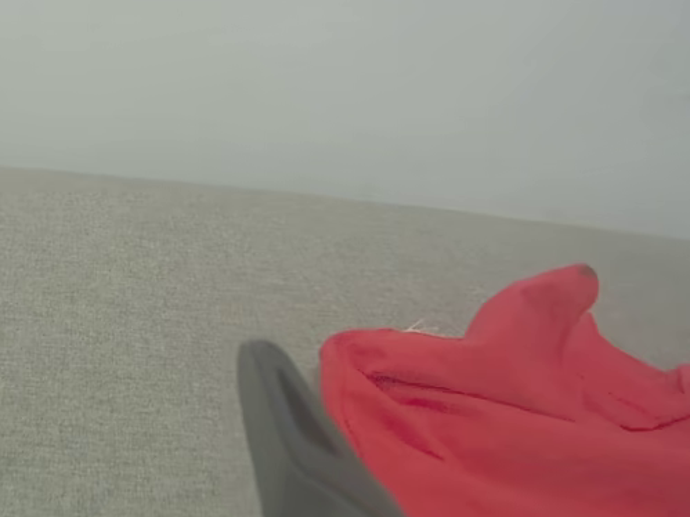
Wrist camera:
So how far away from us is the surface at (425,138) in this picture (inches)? Depth: 27.4 inches.
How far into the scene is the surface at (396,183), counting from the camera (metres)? About 0.713 metres from the camera.
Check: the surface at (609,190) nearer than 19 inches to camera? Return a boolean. False
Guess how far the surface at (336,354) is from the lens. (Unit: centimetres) Close to 28.5 centimetres.
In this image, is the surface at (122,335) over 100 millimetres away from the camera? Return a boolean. True
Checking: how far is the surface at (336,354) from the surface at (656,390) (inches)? About 5.6 inches.
